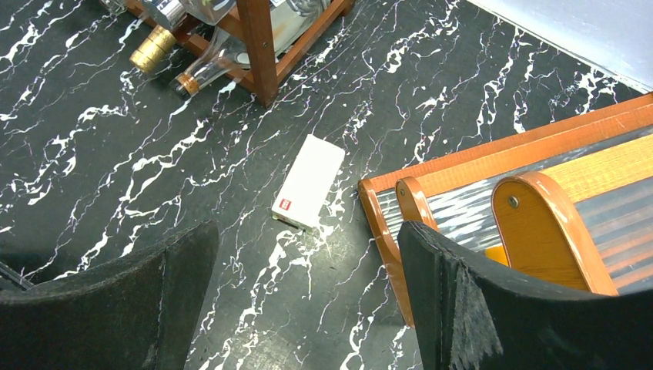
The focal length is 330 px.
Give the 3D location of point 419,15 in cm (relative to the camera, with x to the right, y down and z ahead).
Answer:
(15.1, -28.3, 54.5)

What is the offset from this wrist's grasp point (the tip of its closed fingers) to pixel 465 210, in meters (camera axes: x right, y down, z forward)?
(0.130, 0.001, 0.145)

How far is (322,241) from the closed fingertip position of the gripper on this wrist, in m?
0.291

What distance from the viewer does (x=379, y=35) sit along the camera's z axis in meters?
0.528

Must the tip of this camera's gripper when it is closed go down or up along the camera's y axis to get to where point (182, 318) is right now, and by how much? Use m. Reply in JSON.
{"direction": "down", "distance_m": 0.026}

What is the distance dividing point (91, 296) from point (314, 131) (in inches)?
16.67

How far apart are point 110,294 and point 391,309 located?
39.3 centimetres

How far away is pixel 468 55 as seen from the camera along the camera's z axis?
53.1 cm

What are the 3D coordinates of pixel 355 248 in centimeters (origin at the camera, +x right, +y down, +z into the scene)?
(3.7, 7.8, 43.6)

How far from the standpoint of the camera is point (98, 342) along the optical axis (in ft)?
0.222

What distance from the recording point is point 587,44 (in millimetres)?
539

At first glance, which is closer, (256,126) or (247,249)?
(247,249)

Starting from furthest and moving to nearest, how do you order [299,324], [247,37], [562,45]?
[562,45]
[299,324]
[247,37]

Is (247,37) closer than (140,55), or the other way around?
(247,37)

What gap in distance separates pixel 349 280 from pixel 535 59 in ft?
1.528

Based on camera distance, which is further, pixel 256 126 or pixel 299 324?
pixel 256 126

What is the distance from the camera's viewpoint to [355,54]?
0.515 metres

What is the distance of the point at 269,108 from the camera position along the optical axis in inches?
18.89

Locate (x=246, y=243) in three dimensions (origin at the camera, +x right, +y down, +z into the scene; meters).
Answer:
(-0.104, 0.070, 0.427)

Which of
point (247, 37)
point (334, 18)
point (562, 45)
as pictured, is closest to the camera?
point (247, 37)

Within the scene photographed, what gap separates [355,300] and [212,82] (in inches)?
14.24

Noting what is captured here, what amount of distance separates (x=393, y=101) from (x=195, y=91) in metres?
0.278

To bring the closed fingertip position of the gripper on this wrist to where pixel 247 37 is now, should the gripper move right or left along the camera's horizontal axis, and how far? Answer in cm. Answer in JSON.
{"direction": "left", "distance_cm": 7.4}

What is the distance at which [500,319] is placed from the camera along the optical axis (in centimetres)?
7.0

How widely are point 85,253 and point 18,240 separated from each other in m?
0.083

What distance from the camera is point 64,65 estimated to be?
0.473m

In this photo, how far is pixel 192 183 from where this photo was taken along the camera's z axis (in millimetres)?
443
